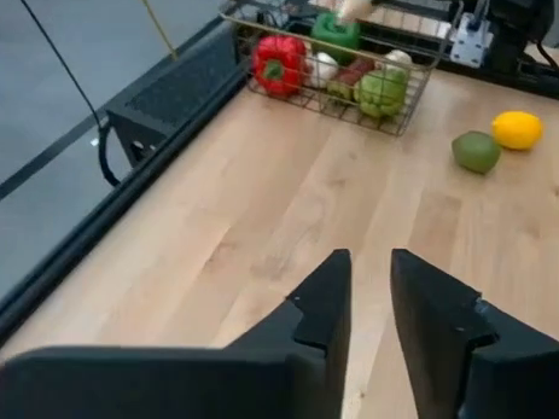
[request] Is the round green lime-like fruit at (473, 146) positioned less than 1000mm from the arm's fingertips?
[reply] Yes
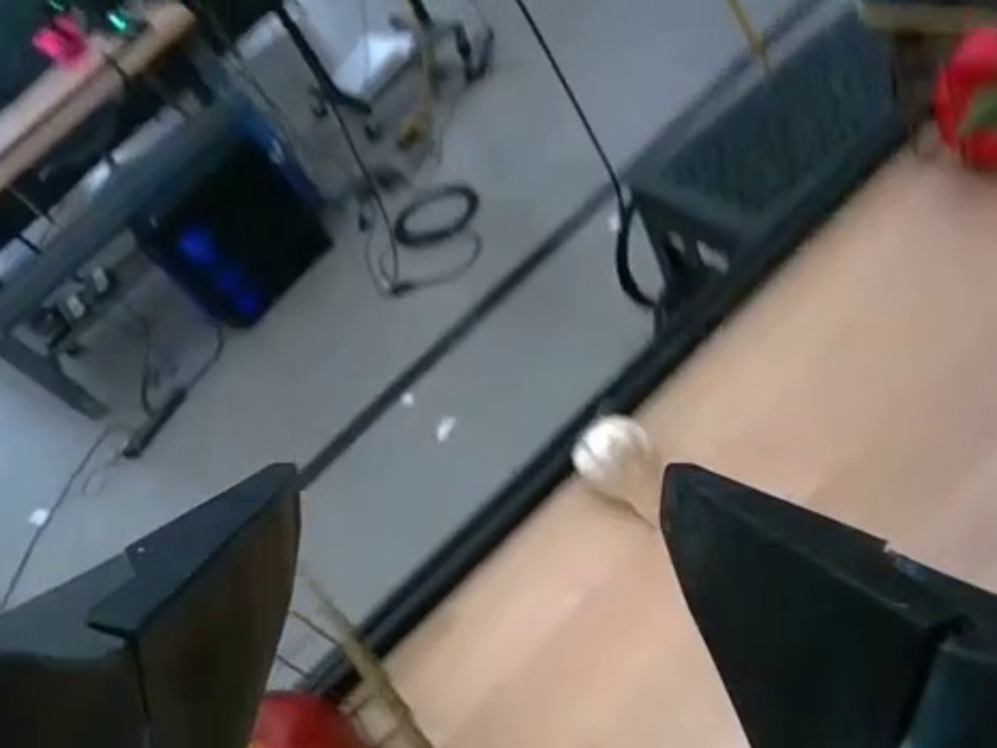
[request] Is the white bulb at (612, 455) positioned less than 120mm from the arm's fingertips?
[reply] No
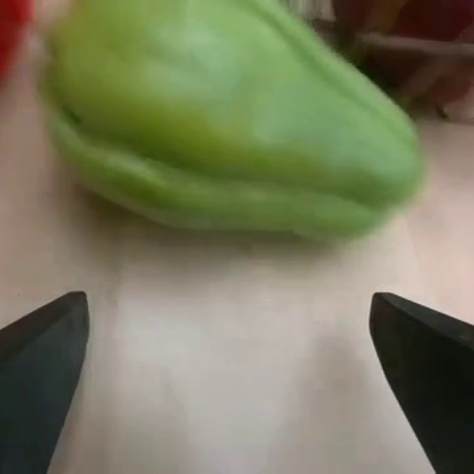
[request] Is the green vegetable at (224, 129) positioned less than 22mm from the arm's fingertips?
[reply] No
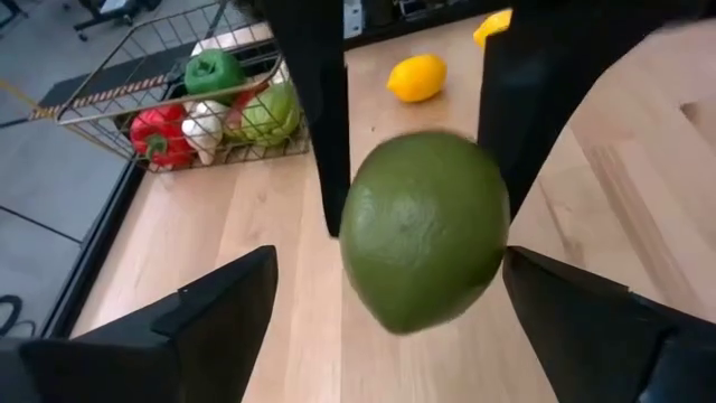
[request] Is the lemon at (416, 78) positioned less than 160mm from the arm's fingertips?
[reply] No
